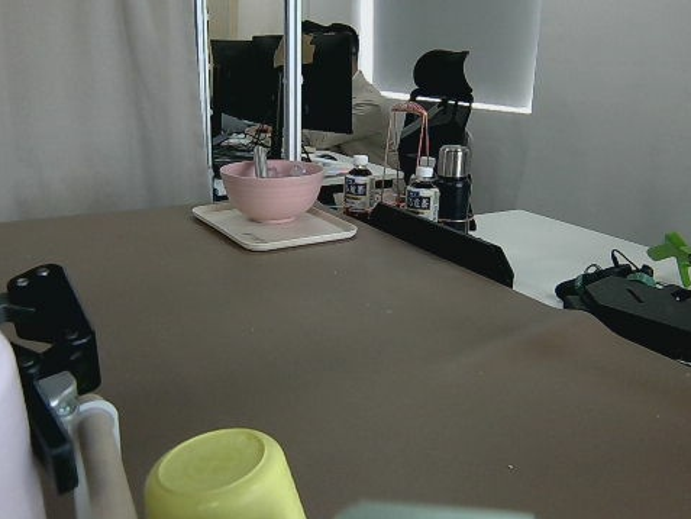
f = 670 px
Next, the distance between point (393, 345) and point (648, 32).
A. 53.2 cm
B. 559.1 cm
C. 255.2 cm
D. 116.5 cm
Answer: C. 255.2 cm
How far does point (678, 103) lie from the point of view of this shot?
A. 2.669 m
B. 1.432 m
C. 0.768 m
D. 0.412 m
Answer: A. 2.669 m
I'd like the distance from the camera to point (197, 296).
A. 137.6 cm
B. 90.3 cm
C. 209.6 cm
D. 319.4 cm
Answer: B. 90.3 cm
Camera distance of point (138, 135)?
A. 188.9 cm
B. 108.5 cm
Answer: A. 188.9 cm
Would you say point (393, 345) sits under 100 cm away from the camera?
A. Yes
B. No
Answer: A. Yes
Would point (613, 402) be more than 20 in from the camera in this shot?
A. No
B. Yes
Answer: B. Yes
